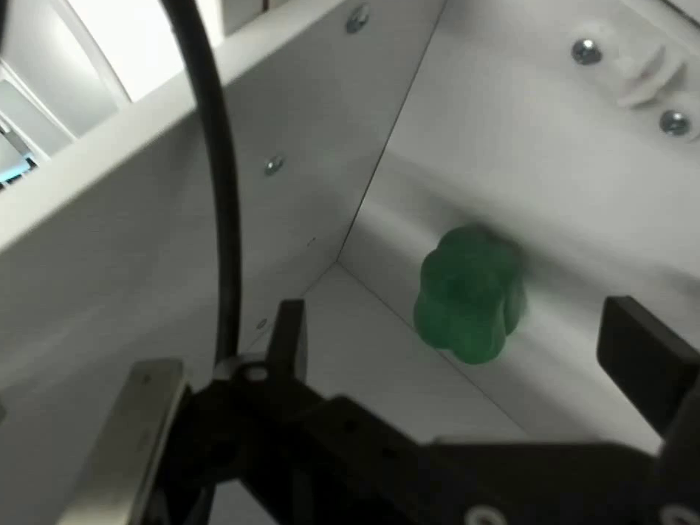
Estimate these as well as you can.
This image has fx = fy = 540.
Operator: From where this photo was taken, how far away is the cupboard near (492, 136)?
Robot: Its depth is about 20.6 cm.
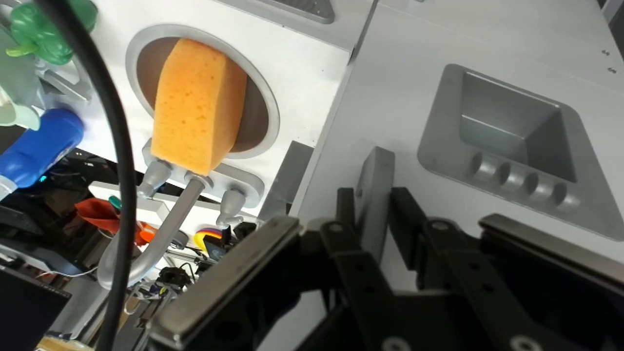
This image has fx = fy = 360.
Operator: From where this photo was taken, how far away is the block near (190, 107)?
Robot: Its depth is about 30.5 cm.
